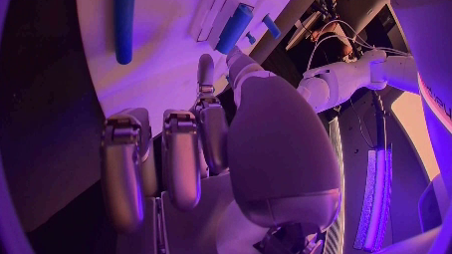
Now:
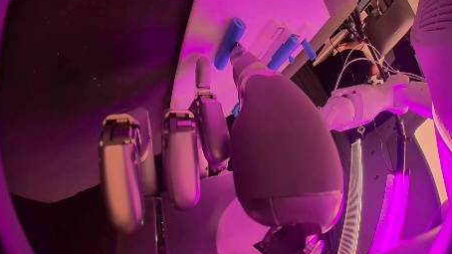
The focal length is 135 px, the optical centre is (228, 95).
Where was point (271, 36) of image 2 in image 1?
[210, 6]
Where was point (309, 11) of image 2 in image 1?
out of view
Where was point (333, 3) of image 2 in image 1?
out of view
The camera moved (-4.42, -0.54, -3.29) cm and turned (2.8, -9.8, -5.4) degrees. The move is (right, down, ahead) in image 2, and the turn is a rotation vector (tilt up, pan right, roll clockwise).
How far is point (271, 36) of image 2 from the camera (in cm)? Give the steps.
In image 1: (210, 6)
Lens distortion: too large to triangulate
Depth by eye ≈ 16.0 cm
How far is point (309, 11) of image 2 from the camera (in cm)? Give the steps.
In image 1: out of view, so can't triangulate
Depth by eye ≈ 18.9 cm
